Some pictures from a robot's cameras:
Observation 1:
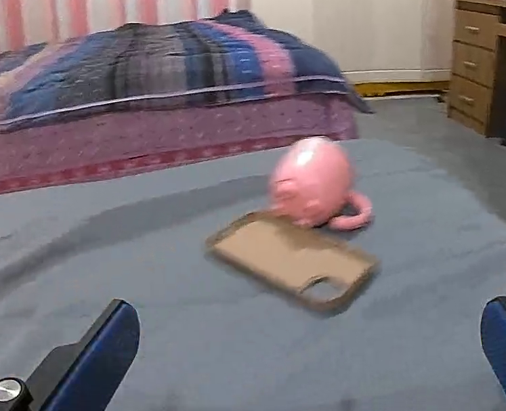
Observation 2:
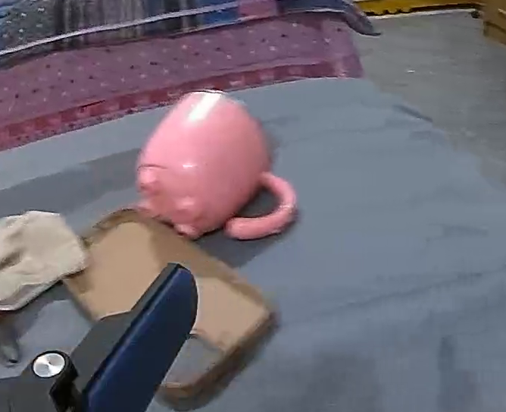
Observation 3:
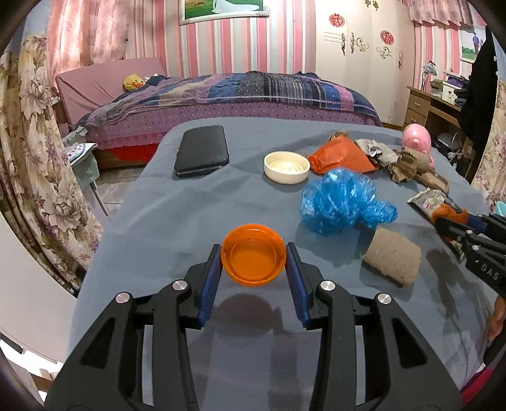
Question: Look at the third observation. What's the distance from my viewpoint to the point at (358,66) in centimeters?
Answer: 175.3

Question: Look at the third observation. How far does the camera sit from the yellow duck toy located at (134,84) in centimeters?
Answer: 156.7

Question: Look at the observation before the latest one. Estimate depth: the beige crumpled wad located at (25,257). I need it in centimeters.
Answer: 27.7

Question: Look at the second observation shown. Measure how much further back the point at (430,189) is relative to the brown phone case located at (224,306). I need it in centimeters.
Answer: 4.9

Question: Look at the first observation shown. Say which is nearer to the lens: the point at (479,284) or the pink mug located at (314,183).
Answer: point at (479,284)

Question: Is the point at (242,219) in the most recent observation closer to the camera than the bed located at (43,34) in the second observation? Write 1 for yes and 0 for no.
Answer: 1

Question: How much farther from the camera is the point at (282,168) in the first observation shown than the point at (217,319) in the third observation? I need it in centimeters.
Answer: 28.5

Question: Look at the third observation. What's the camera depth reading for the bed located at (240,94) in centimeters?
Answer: 95.8

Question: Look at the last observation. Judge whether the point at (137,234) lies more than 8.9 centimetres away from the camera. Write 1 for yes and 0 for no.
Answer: 1

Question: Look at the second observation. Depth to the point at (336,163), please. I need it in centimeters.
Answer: 33.7

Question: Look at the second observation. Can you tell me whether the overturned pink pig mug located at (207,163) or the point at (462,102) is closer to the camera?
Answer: overturned pink pig mug located at (207,163)

